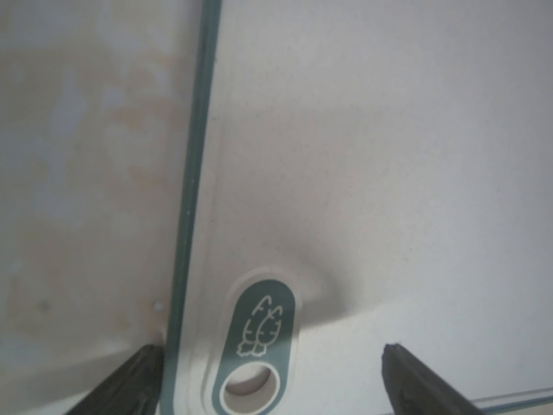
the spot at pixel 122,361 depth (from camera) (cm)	8.4
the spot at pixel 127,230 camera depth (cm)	7.6
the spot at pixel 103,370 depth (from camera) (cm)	8.2
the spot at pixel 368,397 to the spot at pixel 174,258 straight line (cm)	13.1
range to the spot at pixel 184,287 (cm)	8.6
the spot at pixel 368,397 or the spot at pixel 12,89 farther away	spot at pixel 368,397
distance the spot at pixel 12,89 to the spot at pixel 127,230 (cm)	4.7
